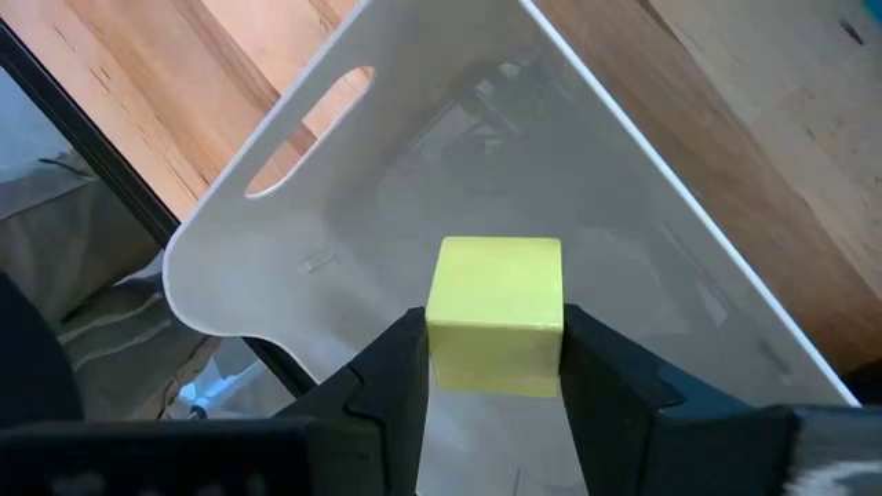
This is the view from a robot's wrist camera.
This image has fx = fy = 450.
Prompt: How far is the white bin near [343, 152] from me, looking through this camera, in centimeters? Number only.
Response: 20.6

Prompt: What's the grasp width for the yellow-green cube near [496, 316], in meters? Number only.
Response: 0.030

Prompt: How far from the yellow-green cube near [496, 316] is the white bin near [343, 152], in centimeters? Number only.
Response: 13.7

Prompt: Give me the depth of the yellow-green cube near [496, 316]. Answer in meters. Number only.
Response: 0.097

